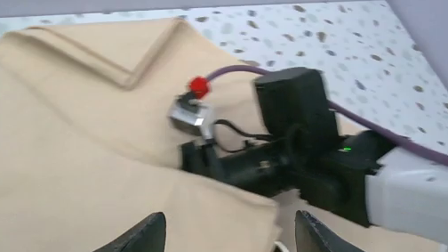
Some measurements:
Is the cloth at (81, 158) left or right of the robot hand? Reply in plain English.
For the cloth, it's left.
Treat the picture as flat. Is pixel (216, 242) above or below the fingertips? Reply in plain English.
Pixel (216, 242) appears below the fingertips in the picture.
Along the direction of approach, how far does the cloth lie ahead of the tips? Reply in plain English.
It's 17.3 cm.
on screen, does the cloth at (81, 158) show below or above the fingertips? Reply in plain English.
In the shot, the cloth at (81, 158) is above the fingertips.
